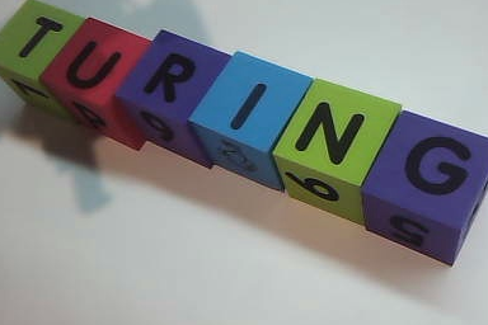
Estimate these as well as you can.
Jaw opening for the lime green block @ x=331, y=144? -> 48 millimetres.
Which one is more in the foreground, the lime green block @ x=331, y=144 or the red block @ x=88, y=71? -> The lime green block.
